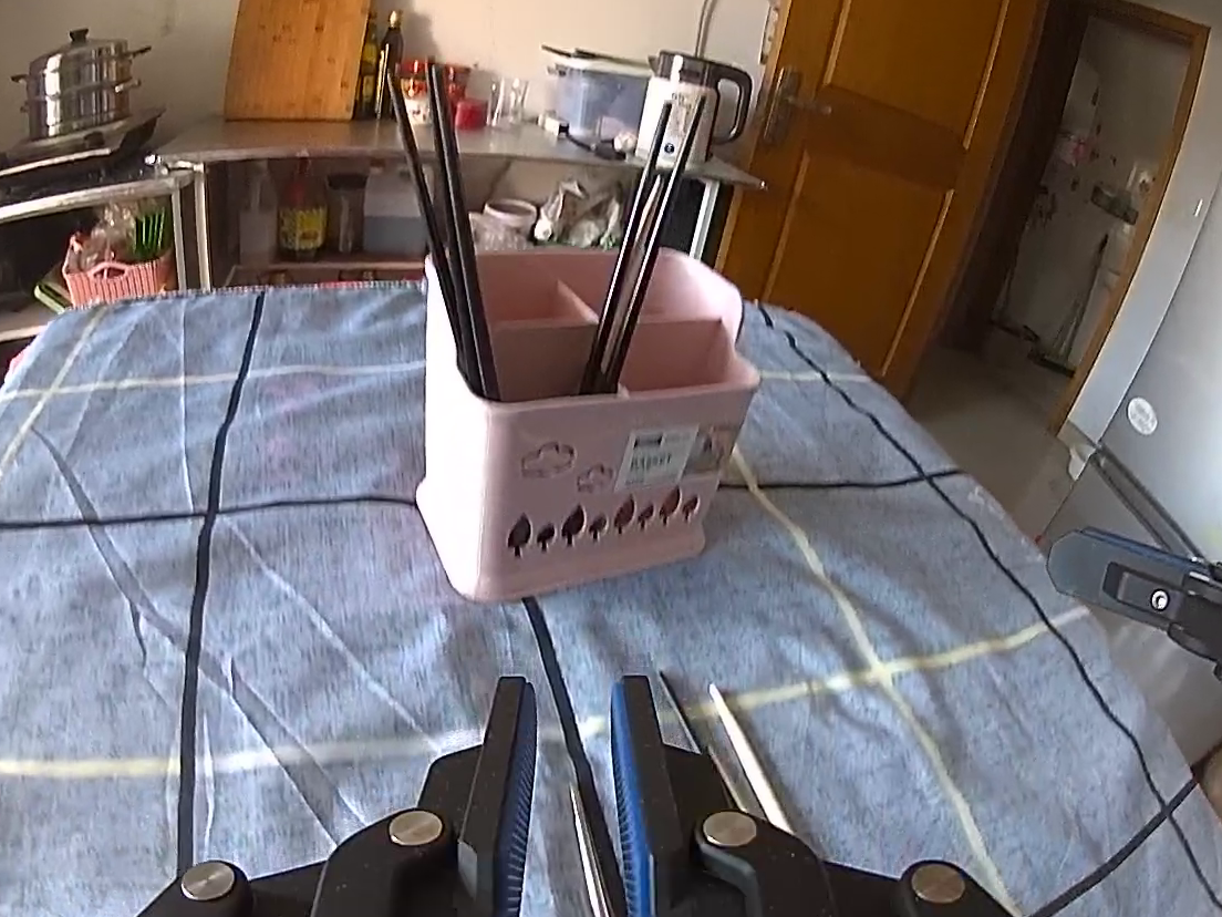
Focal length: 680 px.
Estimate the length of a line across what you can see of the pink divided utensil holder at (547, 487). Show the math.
Real span ≈ 17.3 cm
Edges: (584, 581), (591, 250)
Span in pixels = sqrt((591 - 584)^2 + (581 - 250)^2) = 331 px
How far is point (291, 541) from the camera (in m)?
0.330
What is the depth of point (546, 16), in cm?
129.7
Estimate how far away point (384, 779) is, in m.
0.246
